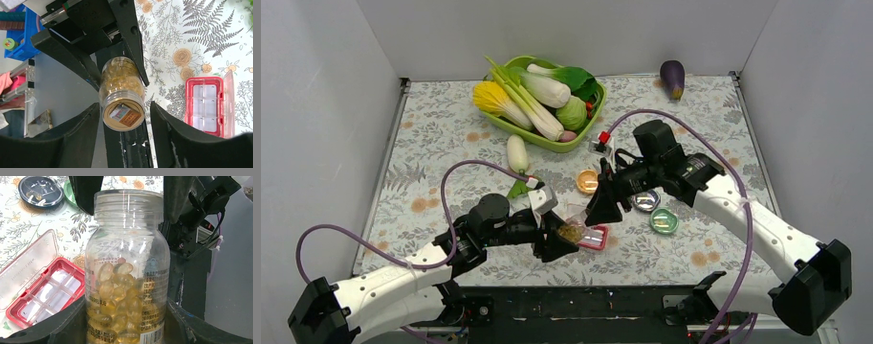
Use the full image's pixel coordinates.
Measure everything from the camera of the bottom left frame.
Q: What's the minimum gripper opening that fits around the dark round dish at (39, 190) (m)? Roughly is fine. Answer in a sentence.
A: A gripper closing on the dark round dish at (39, 190) needs an opening of about 0.07 meters.
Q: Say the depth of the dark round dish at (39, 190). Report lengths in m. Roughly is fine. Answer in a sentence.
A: The camera depth at the dark round dish at (39, 190) is 0.34 meters.
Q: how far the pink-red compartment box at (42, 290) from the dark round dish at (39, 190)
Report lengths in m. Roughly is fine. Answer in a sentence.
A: The estimated distance from the dark round dish at (39, 190) to the pink-red compartment box at (42, 290) is 0.18 meters.
